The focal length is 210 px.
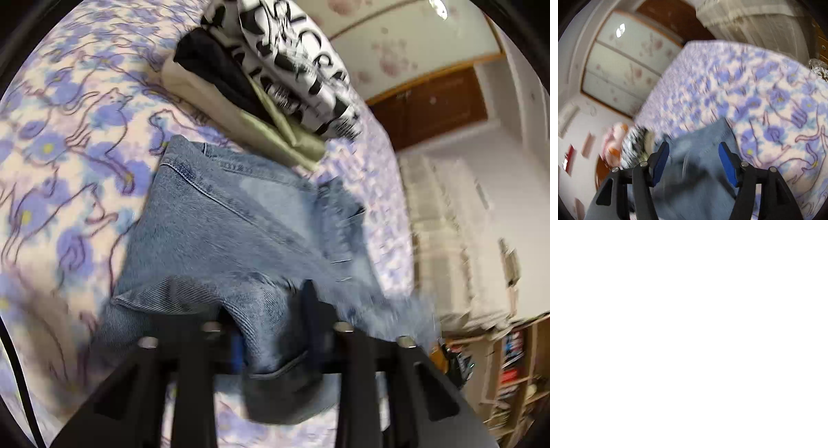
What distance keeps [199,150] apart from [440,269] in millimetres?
1404

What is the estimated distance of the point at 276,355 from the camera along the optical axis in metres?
0.096

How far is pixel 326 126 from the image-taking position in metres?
0.257

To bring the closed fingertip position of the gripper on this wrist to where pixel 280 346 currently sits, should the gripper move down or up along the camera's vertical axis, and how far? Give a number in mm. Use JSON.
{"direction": "down", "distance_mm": 23}

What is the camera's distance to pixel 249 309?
3.77 inches

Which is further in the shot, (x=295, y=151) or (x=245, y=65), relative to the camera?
(x=295, y=151)

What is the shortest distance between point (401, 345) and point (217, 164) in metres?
0.239

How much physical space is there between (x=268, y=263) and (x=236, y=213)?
69 millimetres

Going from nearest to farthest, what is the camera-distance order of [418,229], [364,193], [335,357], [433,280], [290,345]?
1. [335,357]
2. [290,345]
3. [364,193]
4. [433,280]
5. [418,229]

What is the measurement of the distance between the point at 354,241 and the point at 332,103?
0.914 feet

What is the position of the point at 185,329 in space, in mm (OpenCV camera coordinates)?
(-35, 38, 74)

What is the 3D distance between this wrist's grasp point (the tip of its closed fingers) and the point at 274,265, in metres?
0.120

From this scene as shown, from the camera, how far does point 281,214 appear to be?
294 mm

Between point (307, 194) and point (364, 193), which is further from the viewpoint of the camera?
point (364, 193)

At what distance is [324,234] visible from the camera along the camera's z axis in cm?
35.5

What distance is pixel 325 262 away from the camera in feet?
1.100

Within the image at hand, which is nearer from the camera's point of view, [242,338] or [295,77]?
[242,338]

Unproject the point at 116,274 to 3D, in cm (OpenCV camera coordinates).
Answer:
(-14.0, 3.6, 14.7)

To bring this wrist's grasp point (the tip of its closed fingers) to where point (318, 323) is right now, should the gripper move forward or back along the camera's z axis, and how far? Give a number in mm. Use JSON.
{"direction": "back", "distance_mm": 46}

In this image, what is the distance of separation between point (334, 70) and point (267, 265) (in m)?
0.367

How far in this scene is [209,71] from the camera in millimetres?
191

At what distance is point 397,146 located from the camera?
2.397m

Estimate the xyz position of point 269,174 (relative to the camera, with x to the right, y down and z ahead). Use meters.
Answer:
(-0.006, -0.085, 0.291)

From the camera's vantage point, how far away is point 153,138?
196 mm

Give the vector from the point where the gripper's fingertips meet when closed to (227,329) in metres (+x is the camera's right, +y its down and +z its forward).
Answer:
(-0.020, 0.006, -0.047)

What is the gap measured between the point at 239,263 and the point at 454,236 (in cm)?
151.3

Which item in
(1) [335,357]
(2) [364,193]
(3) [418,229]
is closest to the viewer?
(1) [335,357]
